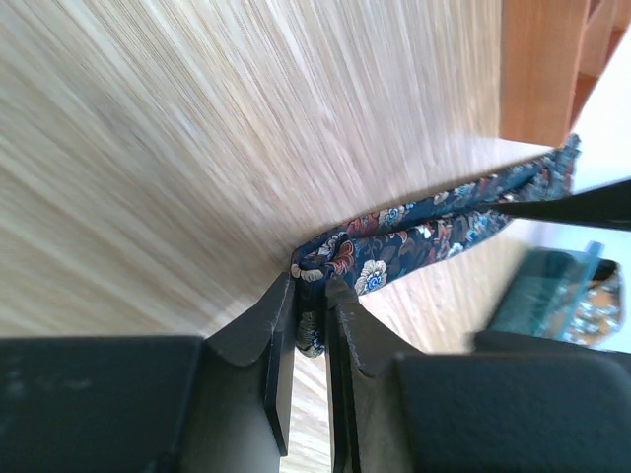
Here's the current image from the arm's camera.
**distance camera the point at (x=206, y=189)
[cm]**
Close to 12.3 centimeters.

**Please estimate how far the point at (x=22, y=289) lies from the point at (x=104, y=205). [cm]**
Estimated: 2.7 centimeters.

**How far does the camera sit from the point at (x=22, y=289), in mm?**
The point at (x=22, y=289) sits about 92 millimeters away.

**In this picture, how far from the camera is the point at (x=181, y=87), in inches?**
Approximately 4.2 inches.

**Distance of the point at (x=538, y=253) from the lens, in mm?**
558 millimeters or so.

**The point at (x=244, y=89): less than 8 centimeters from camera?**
No

